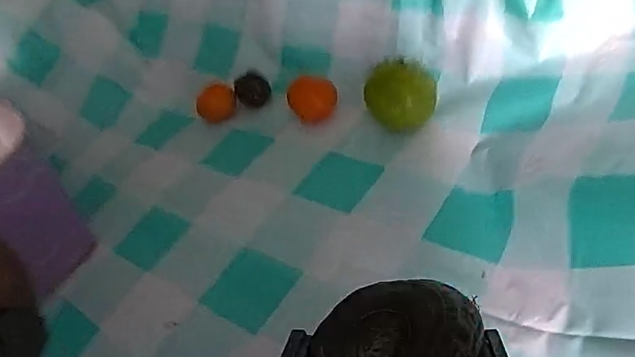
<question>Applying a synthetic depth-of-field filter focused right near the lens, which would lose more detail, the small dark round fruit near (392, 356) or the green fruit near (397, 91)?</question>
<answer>the green fruit</answer>
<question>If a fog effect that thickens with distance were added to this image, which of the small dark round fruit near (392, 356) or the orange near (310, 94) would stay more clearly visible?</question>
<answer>the small dark round fruit</answer>
